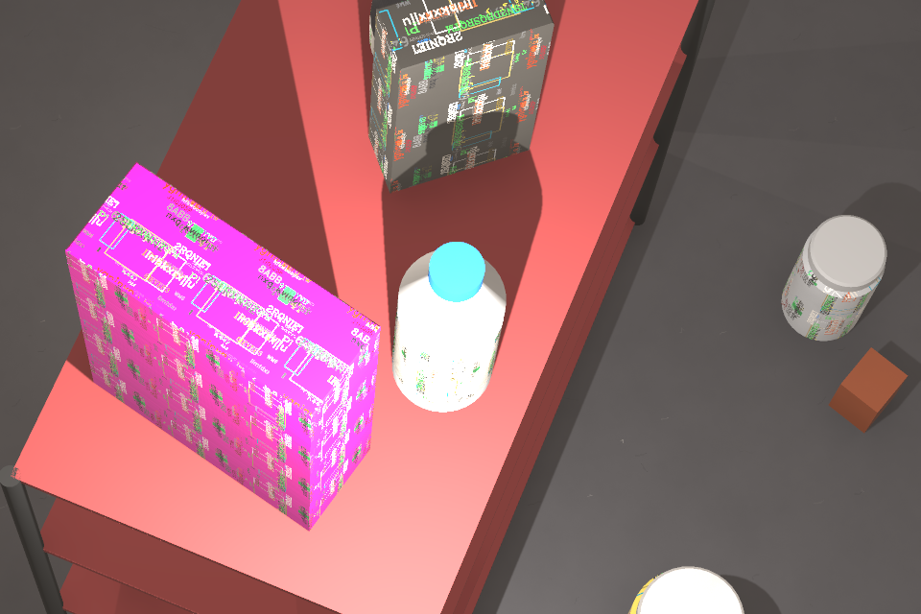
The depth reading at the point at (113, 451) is one hundred sixty-three centimetres.
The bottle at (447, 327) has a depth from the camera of one hundred fifty-three centimetres.
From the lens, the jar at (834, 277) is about two hundred six centimetres away.
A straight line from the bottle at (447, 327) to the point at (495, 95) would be fifteen centimetres long.
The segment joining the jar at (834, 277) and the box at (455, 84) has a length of fifty-eight centimetres.
